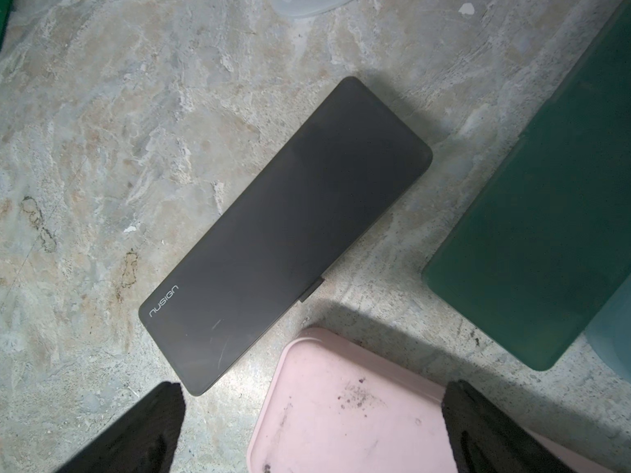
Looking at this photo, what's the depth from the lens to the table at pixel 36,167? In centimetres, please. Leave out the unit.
24.0
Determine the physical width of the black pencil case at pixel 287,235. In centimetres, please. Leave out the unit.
7.0
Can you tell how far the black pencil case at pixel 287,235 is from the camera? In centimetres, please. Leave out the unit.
16.5
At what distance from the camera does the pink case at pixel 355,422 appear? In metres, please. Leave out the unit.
0.144
